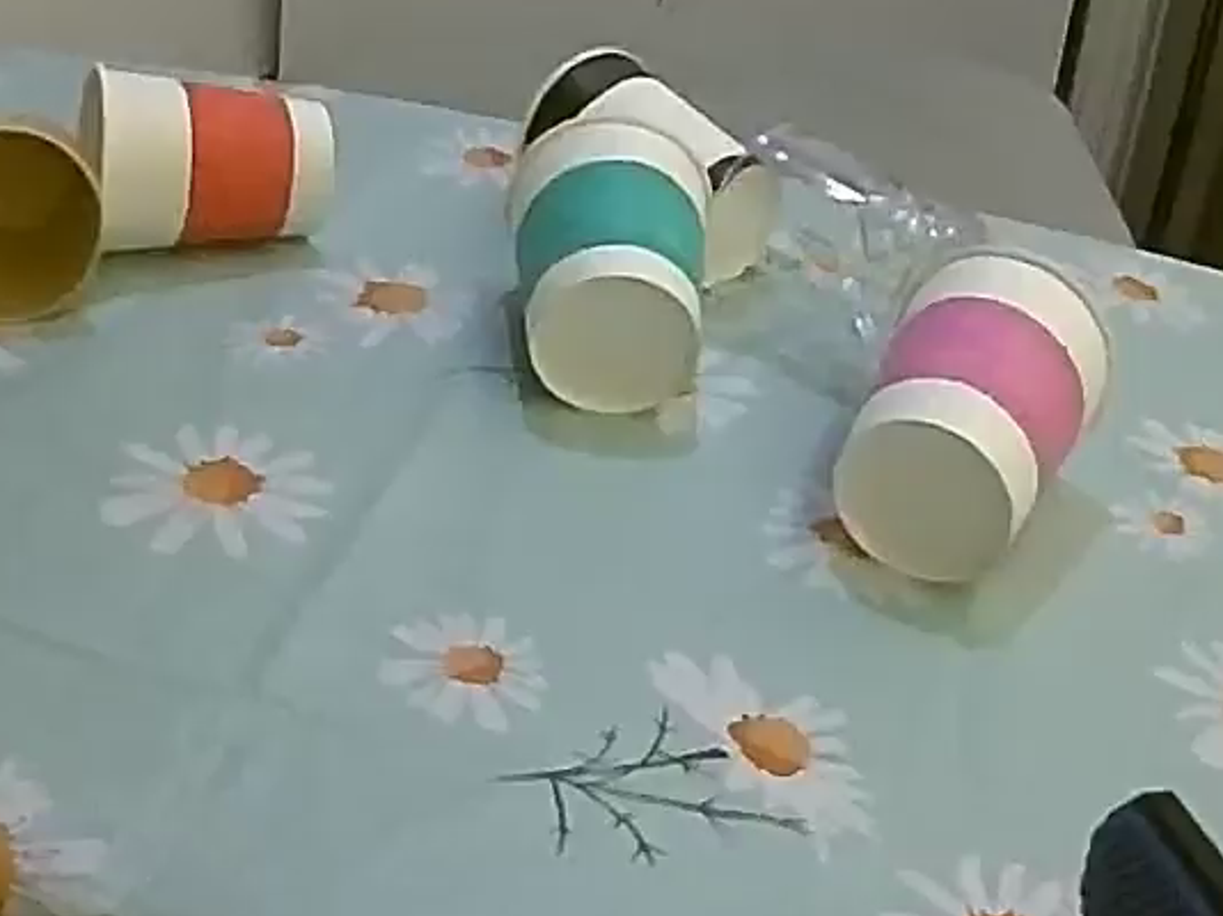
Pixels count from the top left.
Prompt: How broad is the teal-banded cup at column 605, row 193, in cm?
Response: My estimate is 6.0 cm.

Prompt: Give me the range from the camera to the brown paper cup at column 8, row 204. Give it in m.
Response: Maybe 0.465 m.

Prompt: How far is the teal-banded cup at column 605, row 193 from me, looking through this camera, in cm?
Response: The teal-banded cup at column 605, row 193 sits about 45.3 cm away.

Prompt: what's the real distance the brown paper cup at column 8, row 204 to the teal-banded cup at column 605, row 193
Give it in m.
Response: Straight line: 0.206 m.

